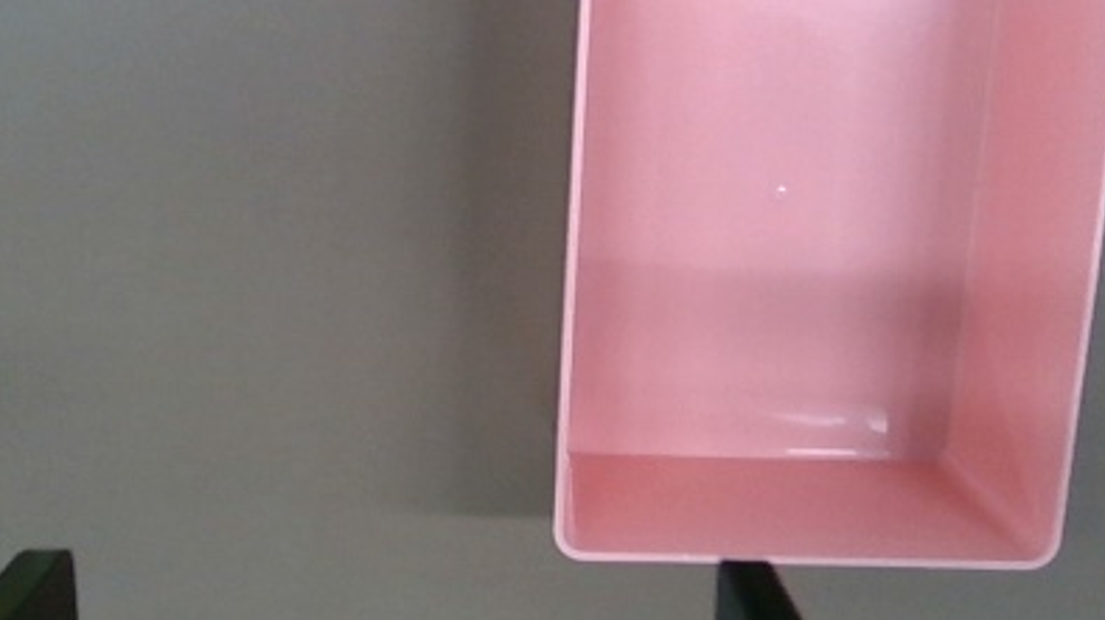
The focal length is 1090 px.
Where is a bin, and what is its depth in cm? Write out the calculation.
Location: (1058, 237)
Opposite edges: (571, 203), (1103, 229)
Span in the image = sqrt((1103 - 571)**2 + (229 - 203)**2) = 533 px
Actual span ~ 24.9 cm
Depth = focal length * actual span / span in the image = 1090 * 24.9 / 533 = 50.9 cm
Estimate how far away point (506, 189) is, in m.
0.574
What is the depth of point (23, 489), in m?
0.599
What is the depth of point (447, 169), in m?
0.572
